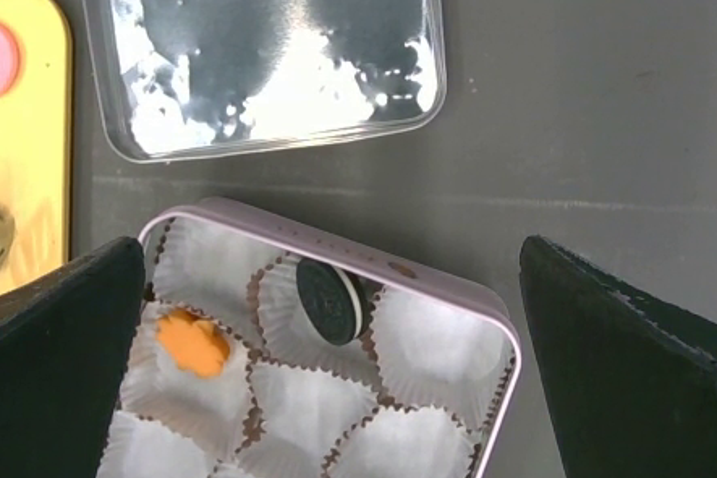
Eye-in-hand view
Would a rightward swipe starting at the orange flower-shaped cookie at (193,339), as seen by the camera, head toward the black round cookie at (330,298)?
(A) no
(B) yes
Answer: (B)
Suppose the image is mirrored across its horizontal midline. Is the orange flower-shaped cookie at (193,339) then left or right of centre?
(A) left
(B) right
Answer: (A)
